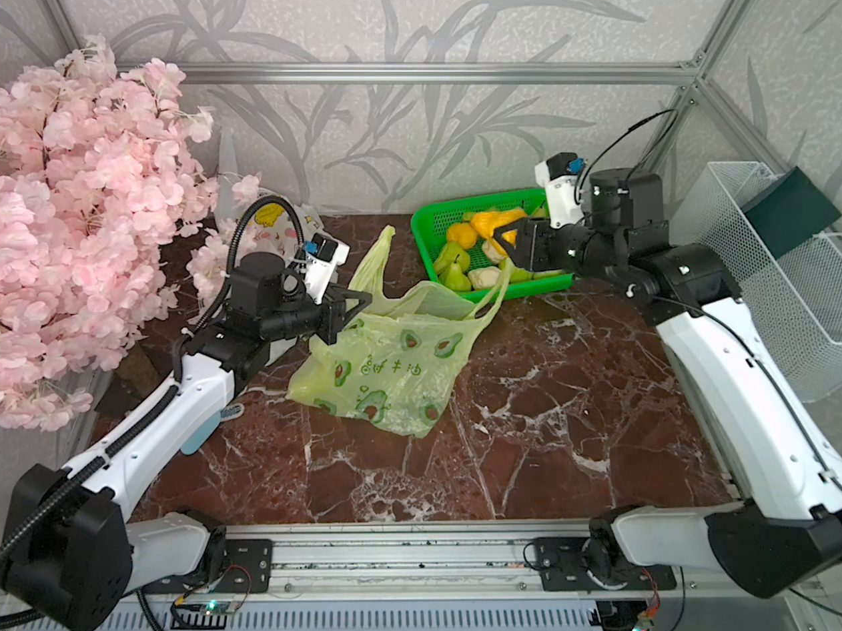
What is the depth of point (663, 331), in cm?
47.8
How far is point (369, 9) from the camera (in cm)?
89.4
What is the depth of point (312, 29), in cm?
92.4
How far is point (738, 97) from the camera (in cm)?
89.5
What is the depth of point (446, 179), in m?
1.204
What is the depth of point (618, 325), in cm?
103.2
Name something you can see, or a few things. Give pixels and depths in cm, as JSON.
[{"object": "aluminium base rail", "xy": [478, 579], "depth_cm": 73.9}, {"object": "dark green card", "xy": [785, 213], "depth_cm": 74.4}]
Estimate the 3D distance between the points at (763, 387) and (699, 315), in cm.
7.5
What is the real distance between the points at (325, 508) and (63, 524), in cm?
44.2
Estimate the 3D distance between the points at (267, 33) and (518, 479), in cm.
91.8
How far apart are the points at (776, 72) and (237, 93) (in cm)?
96.9
